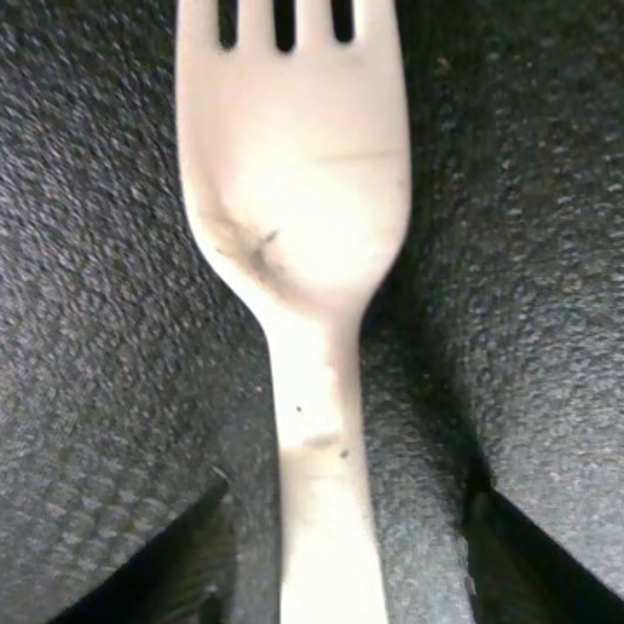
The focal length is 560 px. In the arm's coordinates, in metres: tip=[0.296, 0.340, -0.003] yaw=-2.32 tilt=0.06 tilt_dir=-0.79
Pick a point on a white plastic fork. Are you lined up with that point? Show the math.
White plastic fork: pixel (290, 118)
Spot straight below the gripper: (350, 516)
Gap right in the picture ≈ -0.008 m
Gap up in the picture ≈ 0.064 m
Picture right, in the arm's axes = (cos(yaw), sin(yaw)) = (cos(-2.32), sin(-2.32)) = (-0.681, -0.732)
Picture up, in the arm's axes = (-sin(yaw), cos(yaw)) = (0.732, -0.681)
Move = gap right · picture right + gap up · picture up = -0.008 · (-0.681, -0.732) + 0.064 · (0.732, -0.681) = (0.052, -0.038) m
Target = tip + move = (0.296, 0.340) + (0.052, -0.038) = (0.348, 0.302) m
Length of the move = √(0.052² + (-0.038)²) = 0.064 m
Lined up (within 0.02 m)? 0.064 ≥ 0.02, so no
